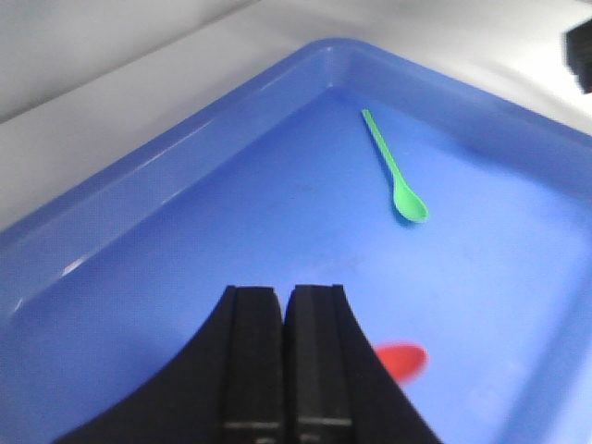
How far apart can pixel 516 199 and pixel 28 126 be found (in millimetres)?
351

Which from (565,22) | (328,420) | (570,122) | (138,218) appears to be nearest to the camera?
(328,420)

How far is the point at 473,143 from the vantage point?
312 millimetres

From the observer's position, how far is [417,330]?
0.228 metres

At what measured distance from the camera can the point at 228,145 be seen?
31.1 centimetres

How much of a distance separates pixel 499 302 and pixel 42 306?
0.237 m

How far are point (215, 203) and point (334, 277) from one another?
0.293ft

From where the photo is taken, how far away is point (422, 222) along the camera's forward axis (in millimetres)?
273

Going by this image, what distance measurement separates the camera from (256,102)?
0.319 m

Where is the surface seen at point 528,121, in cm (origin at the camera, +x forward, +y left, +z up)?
(28.9, -15.4, 5.2)

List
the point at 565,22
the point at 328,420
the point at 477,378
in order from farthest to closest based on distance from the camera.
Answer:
the point at 565,22 → the point at 477,378 → the point at 328,420

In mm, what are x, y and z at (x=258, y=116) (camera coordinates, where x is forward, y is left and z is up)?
(324, 19, 63)

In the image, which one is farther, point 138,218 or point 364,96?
point 364,96

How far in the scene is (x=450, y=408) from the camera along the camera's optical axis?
0.204 metres

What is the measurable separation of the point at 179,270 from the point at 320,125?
0.500 feet

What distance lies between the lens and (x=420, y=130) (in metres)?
0.330

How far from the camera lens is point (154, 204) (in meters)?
0.281

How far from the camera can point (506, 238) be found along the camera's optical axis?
0.265 m

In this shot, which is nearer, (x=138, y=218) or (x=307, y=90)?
(x=138, y=218)

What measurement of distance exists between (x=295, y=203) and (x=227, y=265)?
0.061 metres

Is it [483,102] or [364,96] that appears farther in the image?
[364,96]

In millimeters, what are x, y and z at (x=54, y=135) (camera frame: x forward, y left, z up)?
(341, 172, 51)

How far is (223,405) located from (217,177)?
23.7cm
